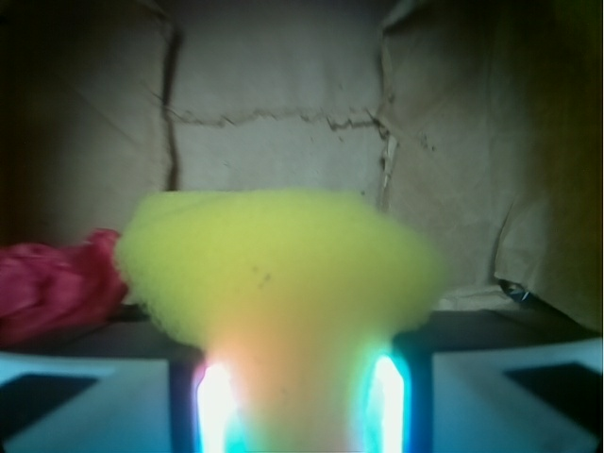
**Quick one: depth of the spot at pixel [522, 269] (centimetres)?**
13.5

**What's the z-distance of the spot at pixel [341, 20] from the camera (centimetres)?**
14.7

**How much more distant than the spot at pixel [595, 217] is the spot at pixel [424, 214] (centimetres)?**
4.6

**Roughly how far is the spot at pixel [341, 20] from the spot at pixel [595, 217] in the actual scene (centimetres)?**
14.0

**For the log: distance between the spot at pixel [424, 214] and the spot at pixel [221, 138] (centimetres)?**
10.7

